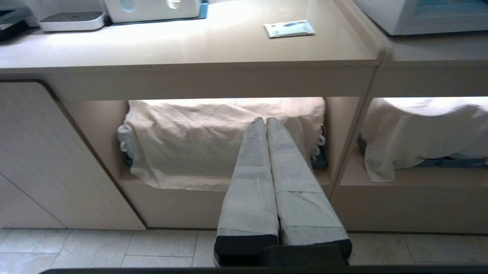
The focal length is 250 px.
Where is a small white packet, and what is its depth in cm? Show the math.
Location: (299, 27)
Edges: (266, 31), (312, 26)
Apparent size = √((312 - 266)² + (31 - 26)²) = 46 px
Actual size ≈ 12.5 cm
Depth = focal length × actual size / apparent size = 250 × 12.5 / 46 = 67.9 cm
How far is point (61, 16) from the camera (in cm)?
78.8
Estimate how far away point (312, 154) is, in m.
0.93
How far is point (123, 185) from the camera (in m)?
0.98
